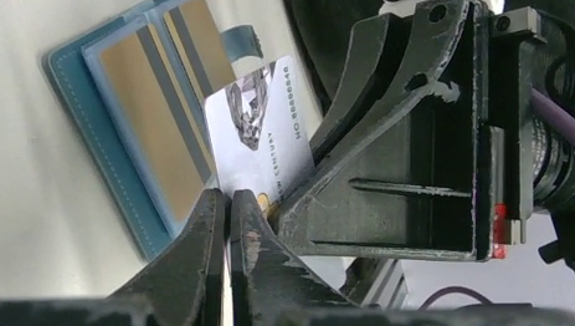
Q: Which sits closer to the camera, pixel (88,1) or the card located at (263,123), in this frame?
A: The card located at (263,123).
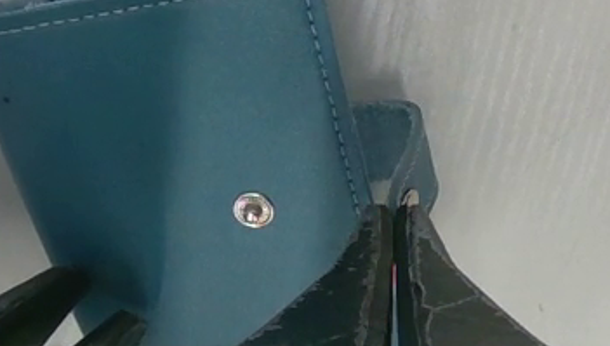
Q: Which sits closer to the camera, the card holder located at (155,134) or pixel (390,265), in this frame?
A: Pixel (390,265).
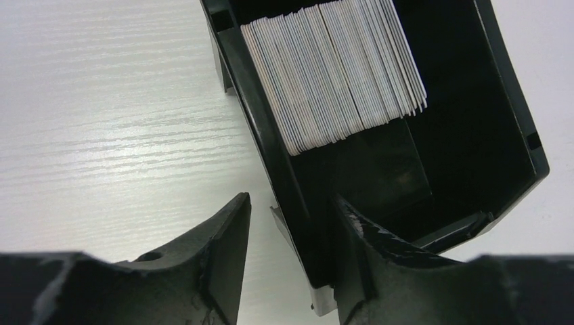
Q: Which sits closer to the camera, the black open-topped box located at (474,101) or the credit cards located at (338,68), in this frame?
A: The credit cards.
